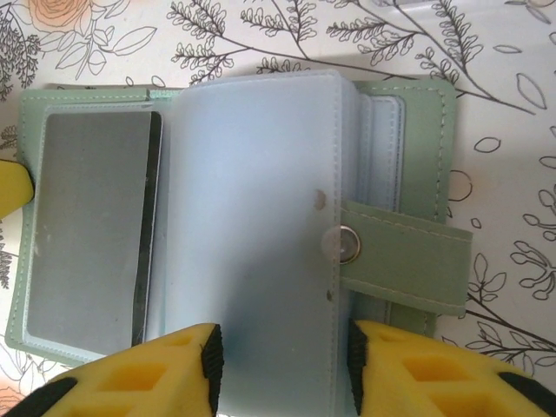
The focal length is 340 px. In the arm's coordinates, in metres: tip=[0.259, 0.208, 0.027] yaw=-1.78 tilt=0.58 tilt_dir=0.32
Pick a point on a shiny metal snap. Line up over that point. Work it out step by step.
Shiny metal snap: at (350, 243)
Going straight down, the gripper lands at: (284, 337)
Offset right in the picture ≈ 0.019 m
Offset up in the picture ≈ 0.026 m
Picture right, in the arm's axes = (cos(yaw), sin(yaw)) = (cos(-1.78), sin(-1.78)) = (-0.208, -0.978)
Picture up, in the arm's axes = (-sin(yaw), cos(yaw)) = (0.978, -0.208)
Move = offset right × picture right + offset up × picture up = 0.019 × (-0.208, -0.978) + 0.026 × (0.978, -0.208) = (0.021, -0.024) m
Goal = tip + move = (0.259, 0.208) + (0.021, -0.024) = (0.280, 0.184) m
Length of the move = √(0.021² + (-0.024)²) = 0.032 m
Lined up before moving (within 0.02 m)? 0.032 ≥ 0.02, so no
